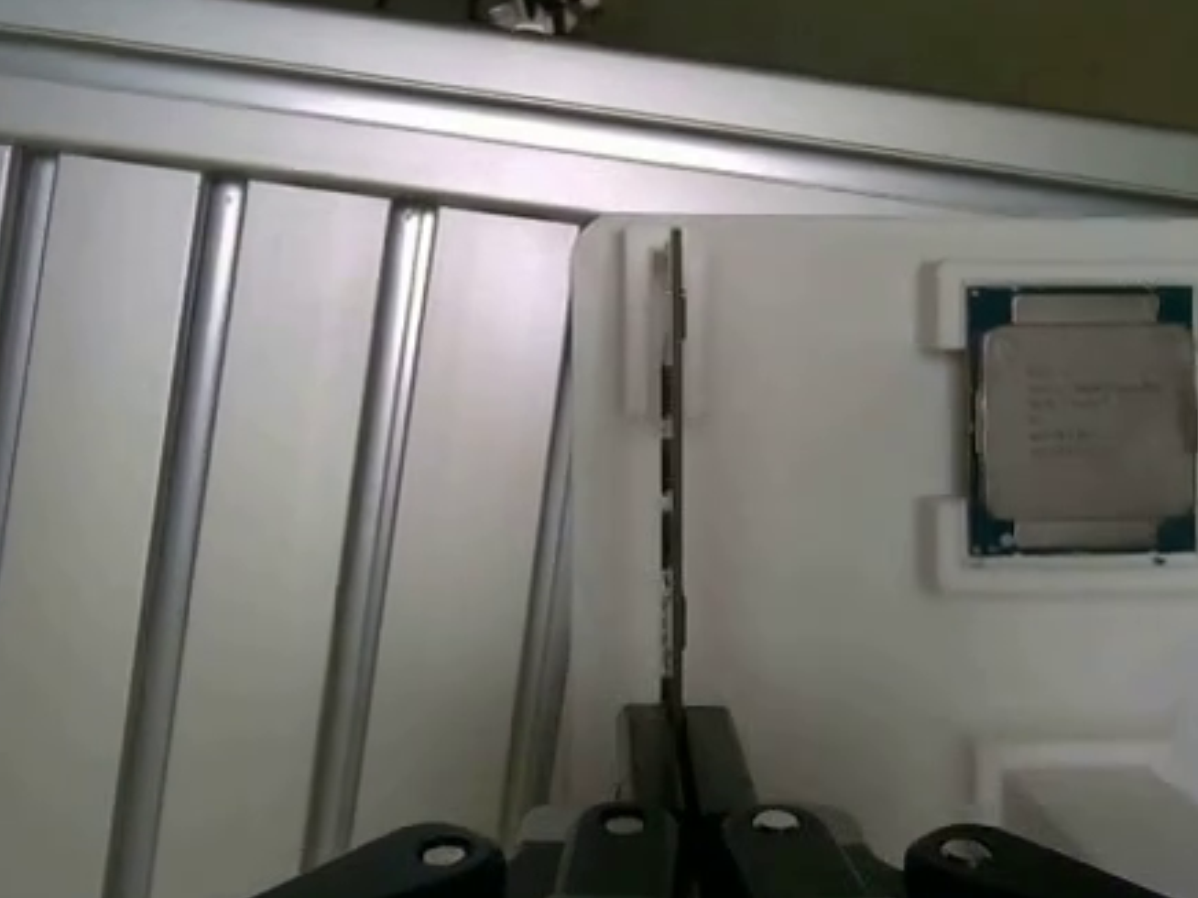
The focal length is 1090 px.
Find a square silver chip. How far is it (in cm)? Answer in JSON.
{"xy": [1083, 405], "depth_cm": 20.8}
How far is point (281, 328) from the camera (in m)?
0.224
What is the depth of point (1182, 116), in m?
1.097
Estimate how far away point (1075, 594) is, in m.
0.214
